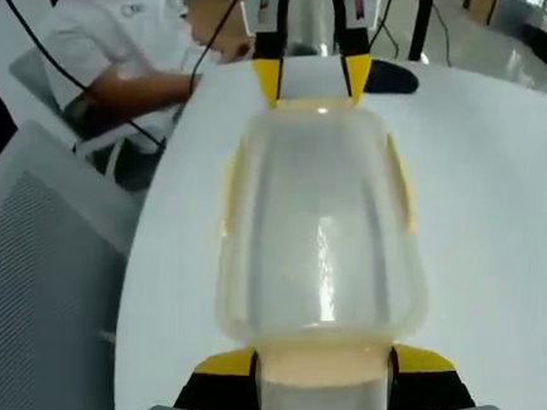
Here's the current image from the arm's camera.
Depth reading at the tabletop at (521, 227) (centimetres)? That's 19.6 centimeters.
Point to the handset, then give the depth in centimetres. The camera can't see the handset from here.
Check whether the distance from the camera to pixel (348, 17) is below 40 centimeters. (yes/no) Yes
